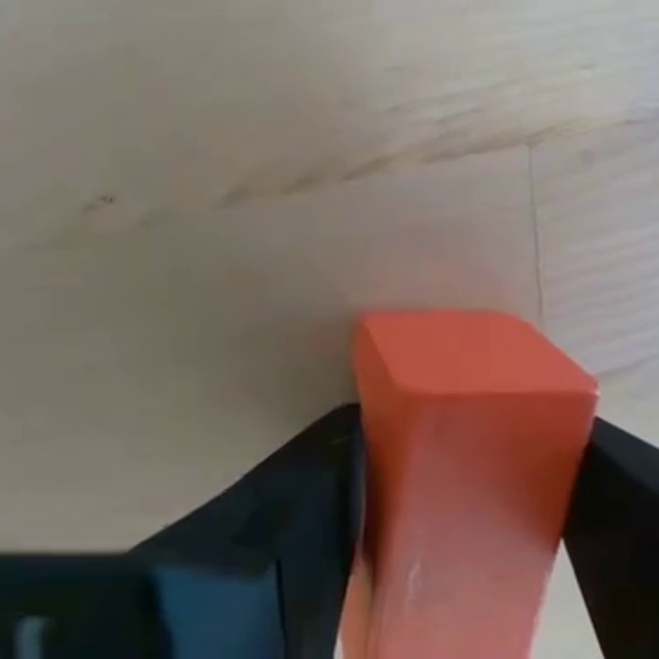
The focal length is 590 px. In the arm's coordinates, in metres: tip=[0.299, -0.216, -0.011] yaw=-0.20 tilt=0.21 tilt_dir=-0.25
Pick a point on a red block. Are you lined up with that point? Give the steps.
Red block: at (462, 460)
Going straight down, the gripper lands at: (456, 427)
Gap right in the picture ≈ -0.007 m
Gap up in the picture ≈ 0.010 m, after correcting for the viewing angle (in raw pixels, the point is below the landing spot)
Picture right, in the arm's axes = (cos(yaw), sin(yaw)) = (cos(-0.20), sin(-0.20)) = (0.980, -0.199)
Picture up, in the arm's axes = (-sin(yaw), cos(yaw)) = (0.199, 0.980)
Move = gap right · picture right + gap up · picture up = -0.007 · (0.980, -0.199) + 0.010 · (0.199, 0.980) = (-0.005, 0.011) m
Target = tip + move = (0.299, -0.216) + (-0.005, 0.011) = (0.294, -0.205) m
Distance to move = √((-0.005)² + 0.011²) = 0.012 m
Lined up (within 0.02 m)? 0.012 < 0.02, so yes
